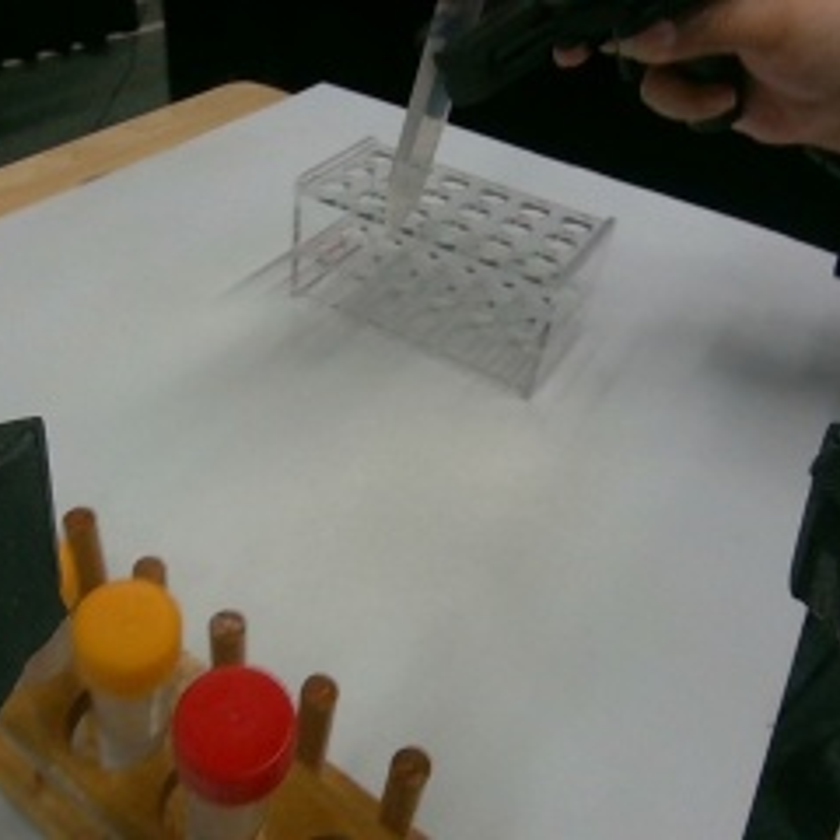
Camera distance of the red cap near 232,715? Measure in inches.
5.0 inches
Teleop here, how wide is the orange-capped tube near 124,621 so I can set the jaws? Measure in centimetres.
1.8 centimetres
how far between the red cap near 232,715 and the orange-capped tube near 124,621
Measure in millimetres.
33 millimetres
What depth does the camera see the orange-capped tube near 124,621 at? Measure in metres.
0.146 metres
